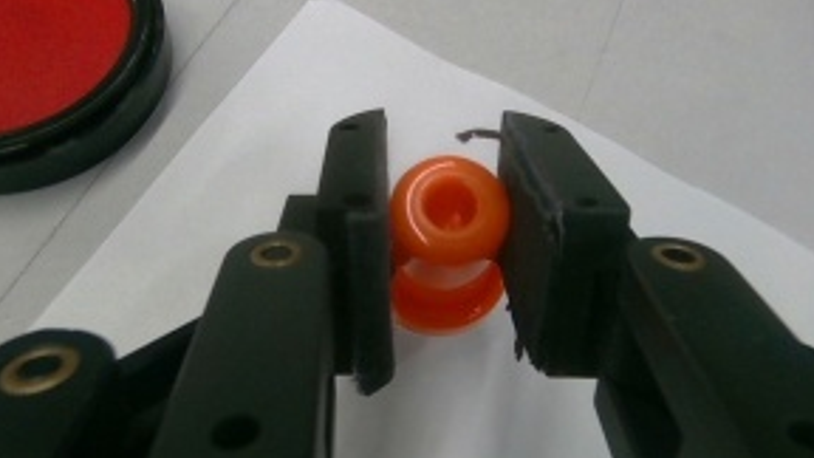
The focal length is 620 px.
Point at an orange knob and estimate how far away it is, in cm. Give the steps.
Pixel: (447, 204)
Opposite edges: (449, 156), (449, 332)
Size in the image = 332 - 156 = 176 px
Real size ≈ 3.0 cm
Depth = focal length · real size / size in the image = 620 · 3.0 / 176 = 10.6 cm
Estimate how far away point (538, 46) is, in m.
0.163
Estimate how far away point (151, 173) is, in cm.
13.3
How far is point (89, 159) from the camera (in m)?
0.129
